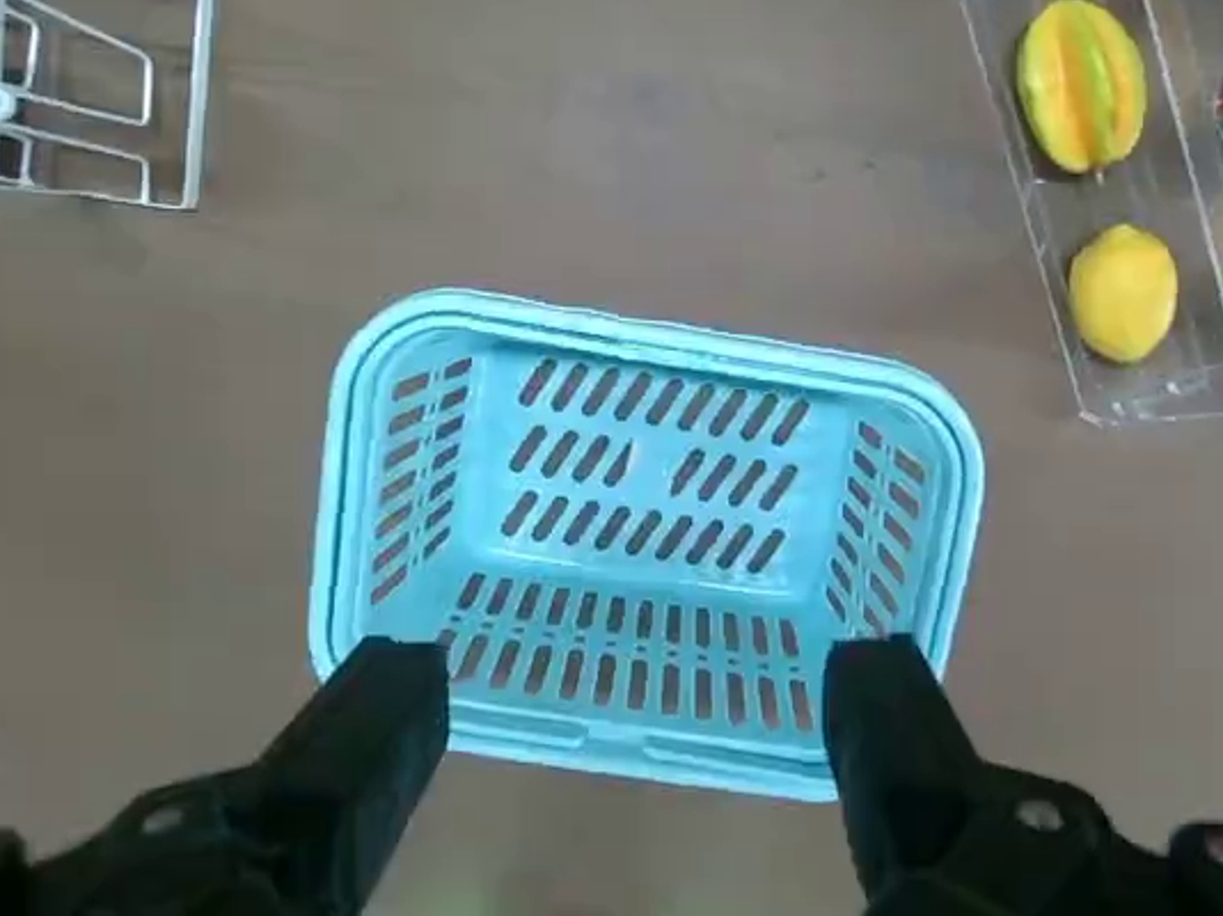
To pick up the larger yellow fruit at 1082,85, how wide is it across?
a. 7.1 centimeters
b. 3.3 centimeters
a
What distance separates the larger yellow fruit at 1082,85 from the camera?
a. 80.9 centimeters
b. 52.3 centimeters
b
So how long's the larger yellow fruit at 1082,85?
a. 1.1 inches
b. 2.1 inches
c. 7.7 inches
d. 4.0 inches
d
